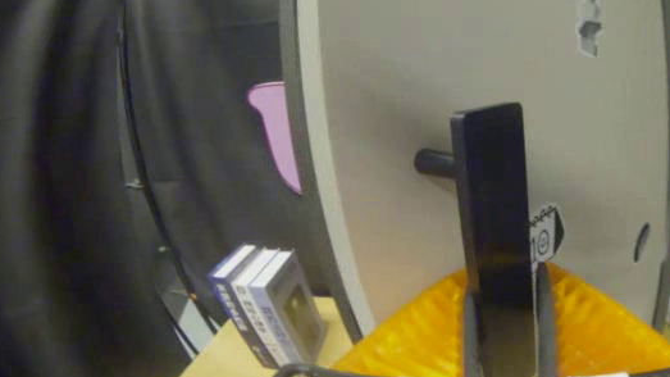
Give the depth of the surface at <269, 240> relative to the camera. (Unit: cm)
90.1
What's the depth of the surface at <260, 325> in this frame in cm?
67.9
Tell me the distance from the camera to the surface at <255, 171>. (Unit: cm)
85.5
